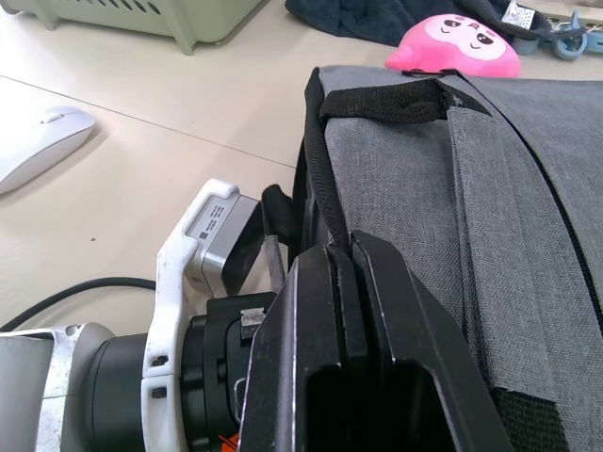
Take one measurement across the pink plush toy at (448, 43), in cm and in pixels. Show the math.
Actual size ≈ 8.6 cm
Edge pixels: (402, 40), (512, 49)
Size in pixels = √((512 - 402)² + (49 - 40)²) = 110 px
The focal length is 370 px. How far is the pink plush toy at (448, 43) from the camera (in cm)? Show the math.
Depth = focal length × actual size / size in pixels = 370 × 8.6 / 110 = 28.9 cm
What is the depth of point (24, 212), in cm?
27.2
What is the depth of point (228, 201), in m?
0.16
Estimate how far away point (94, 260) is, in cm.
24.1
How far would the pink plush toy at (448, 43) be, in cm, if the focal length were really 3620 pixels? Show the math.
Depth = focal length × actual size / size in pixels = 3620 × 8.6 / 110 = 283.0 cm
